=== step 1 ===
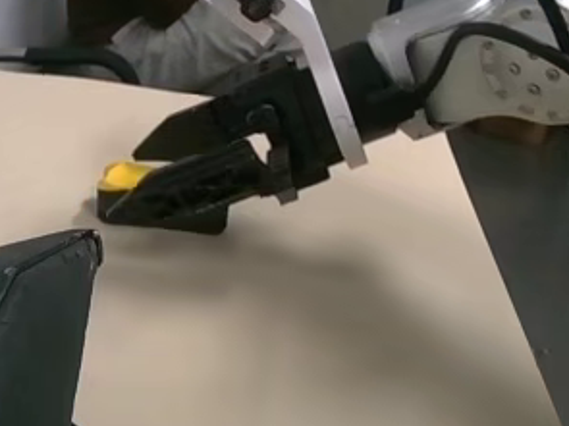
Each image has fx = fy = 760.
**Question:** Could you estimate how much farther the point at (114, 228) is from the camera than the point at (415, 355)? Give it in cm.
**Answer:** 7.0

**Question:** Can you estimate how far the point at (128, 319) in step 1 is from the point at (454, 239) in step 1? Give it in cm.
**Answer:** 19.2

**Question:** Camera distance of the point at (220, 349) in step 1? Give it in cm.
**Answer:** 32.0

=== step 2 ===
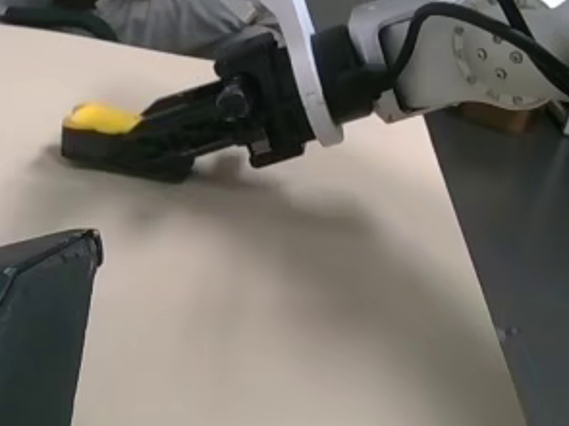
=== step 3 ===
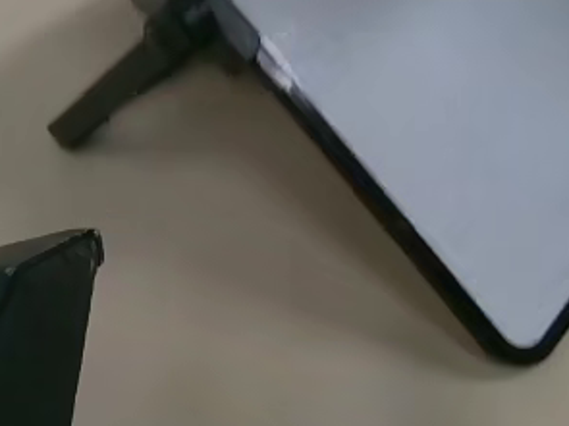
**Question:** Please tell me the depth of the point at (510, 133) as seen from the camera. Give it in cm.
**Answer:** 20.8

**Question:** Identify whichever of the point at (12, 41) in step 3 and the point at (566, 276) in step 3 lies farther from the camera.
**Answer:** point at (12, 41) in step 3

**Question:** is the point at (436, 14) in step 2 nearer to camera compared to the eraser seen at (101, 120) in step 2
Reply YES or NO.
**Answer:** YES

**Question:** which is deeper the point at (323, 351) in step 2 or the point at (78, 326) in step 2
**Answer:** point at (323, 351) in step 2

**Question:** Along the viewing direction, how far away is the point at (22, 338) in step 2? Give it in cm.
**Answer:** 7.6

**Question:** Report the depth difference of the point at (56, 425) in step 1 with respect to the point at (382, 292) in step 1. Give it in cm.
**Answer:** -28.8

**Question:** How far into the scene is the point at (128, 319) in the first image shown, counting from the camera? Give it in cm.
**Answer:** 33.1

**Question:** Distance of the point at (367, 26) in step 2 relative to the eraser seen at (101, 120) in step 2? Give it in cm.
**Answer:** 15.0

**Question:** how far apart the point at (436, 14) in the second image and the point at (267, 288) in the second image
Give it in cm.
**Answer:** 14.3

